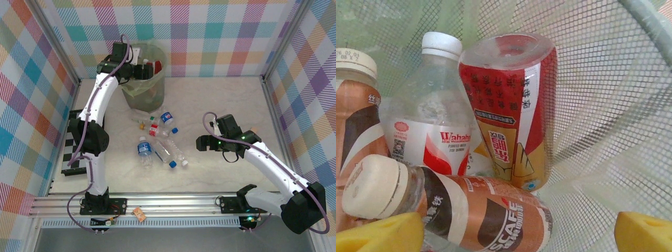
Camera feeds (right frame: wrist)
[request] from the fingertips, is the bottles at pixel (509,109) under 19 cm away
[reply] Yes
